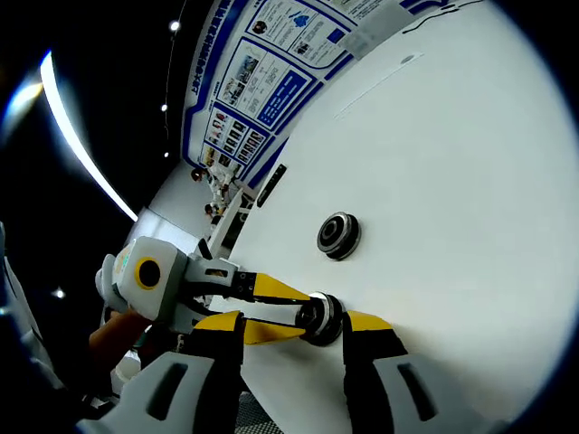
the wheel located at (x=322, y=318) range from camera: 124 millimetres
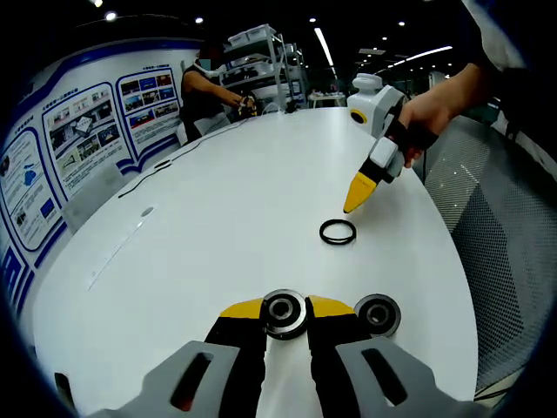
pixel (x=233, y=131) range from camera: 985 millimetres
